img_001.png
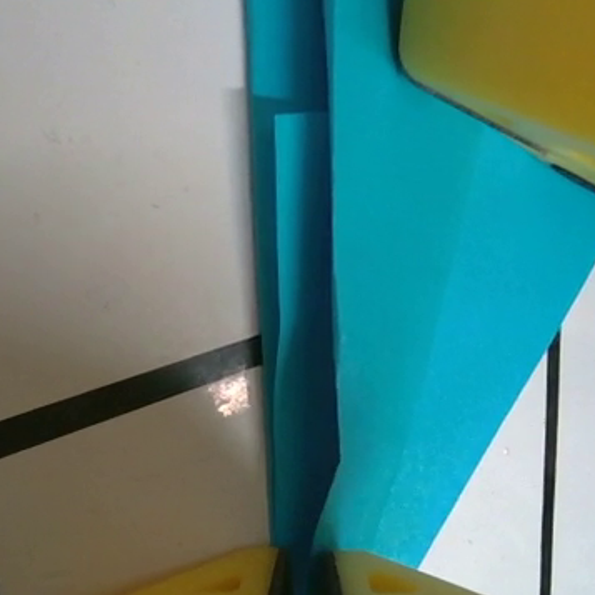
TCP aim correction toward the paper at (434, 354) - right by 1.9 cm, up by 2.7 cm
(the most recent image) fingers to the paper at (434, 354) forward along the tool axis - 1.8 cm
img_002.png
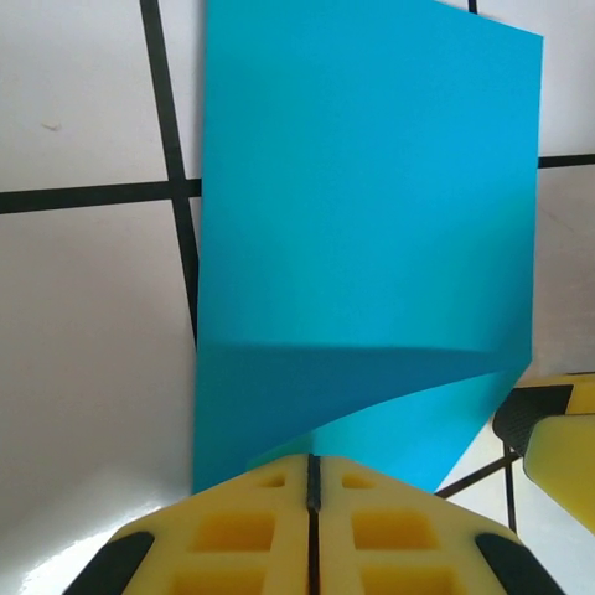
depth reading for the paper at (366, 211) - 12.4 cm
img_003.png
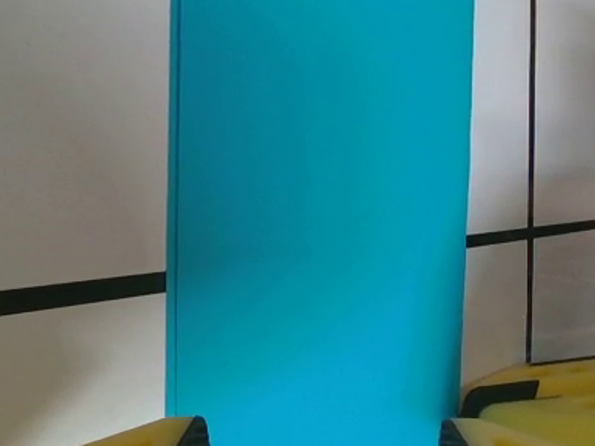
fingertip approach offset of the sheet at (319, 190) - 6.0 cm
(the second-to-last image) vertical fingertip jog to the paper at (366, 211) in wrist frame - up by 3.7 cm
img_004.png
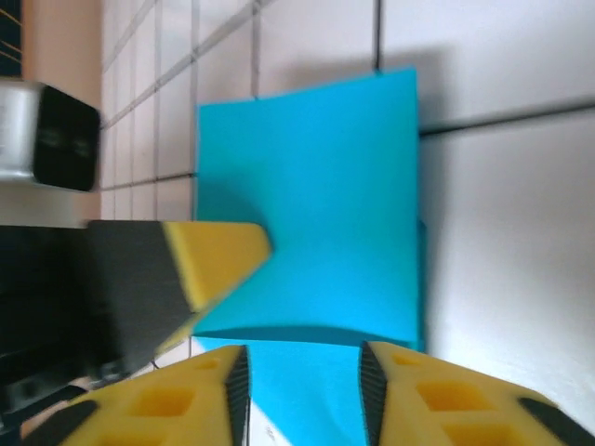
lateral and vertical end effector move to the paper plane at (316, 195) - right by 0.5 cm, up by 1.8 cm
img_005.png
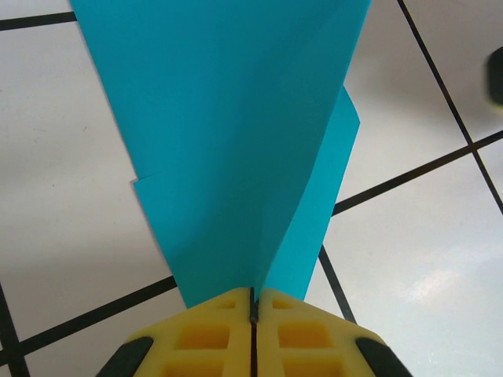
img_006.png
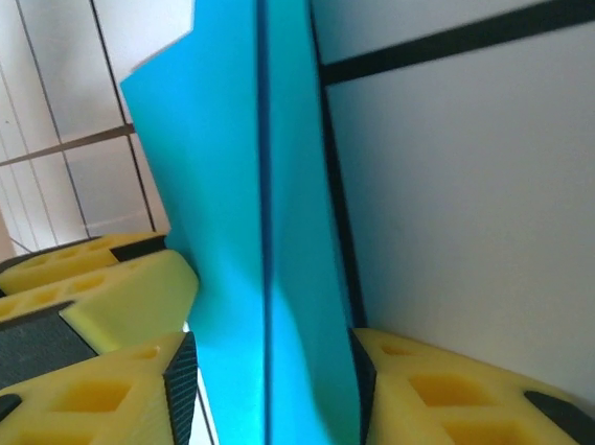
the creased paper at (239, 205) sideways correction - left by 0.7 cm
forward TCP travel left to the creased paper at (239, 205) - 2.3 cm
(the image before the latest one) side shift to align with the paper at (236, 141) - left by 0.6 cm
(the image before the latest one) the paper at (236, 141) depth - 11.5 cm
